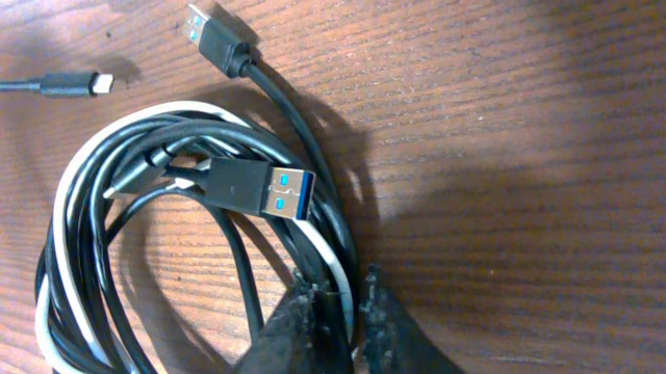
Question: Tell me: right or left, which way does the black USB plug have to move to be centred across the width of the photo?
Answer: Right.

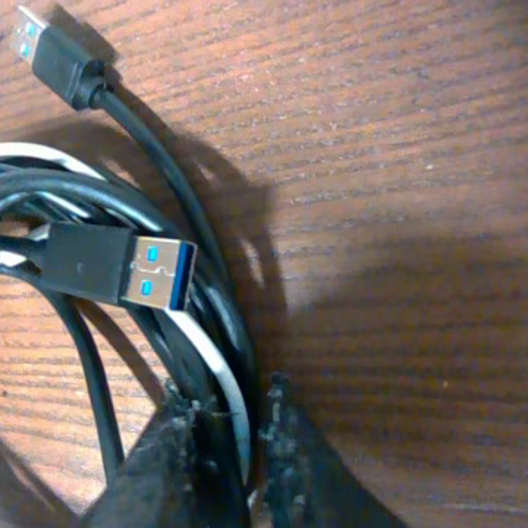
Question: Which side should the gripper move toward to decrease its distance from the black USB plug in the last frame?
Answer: Left.

